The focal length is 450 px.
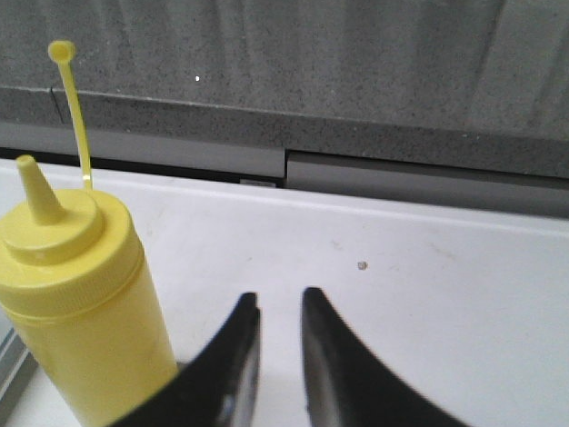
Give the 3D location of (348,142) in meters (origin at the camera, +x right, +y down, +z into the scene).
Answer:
(0.058, -0.065, 0.407)

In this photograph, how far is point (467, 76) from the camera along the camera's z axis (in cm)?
45.9

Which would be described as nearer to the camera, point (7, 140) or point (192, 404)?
point (192, 404)

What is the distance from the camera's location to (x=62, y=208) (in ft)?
0.598

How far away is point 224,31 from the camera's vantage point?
1.761 ft

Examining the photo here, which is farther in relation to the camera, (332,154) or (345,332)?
(332,154)

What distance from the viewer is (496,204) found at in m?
0.448

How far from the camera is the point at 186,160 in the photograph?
1.555 ft

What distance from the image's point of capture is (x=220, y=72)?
0.454 m

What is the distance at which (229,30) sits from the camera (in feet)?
1.771

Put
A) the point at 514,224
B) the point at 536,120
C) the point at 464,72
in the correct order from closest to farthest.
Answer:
the point at 536,120, the point at 514,224, the point at 464,72

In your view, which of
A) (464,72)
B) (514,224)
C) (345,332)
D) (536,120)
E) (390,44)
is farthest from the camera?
(390,44)

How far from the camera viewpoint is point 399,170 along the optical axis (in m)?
0.443

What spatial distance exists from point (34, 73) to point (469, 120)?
16.42 inches

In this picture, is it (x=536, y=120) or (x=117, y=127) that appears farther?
(x=117, y=127)

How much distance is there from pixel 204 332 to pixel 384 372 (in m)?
0.281

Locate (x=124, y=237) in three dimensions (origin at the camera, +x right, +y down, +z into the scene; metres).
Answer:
(-0.066, 0.010, 0.187)

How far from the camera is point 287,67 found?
0.468m

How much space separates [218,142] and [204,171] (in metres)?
0.045

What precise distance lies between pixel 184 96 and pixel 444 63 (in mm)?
279

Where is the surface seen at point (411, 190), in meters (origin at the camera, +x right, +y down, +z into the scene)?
(0.127, -0.023, 0.452)

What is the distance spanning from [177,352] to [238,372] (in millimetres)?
270

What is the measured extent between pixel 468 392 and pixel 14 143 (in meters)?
0.493
